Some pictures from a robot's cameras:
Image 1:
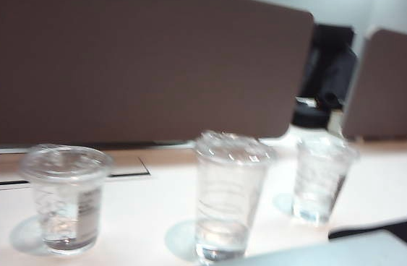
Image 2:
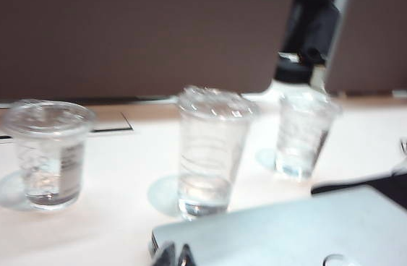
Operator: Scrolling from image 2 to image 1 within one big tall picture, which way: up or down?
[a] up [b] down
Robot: [a] up
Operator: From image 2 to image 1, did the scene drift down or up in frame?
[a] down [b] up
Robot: [a] down
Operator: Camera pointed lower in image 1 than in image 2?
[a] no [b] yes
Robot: [a] no
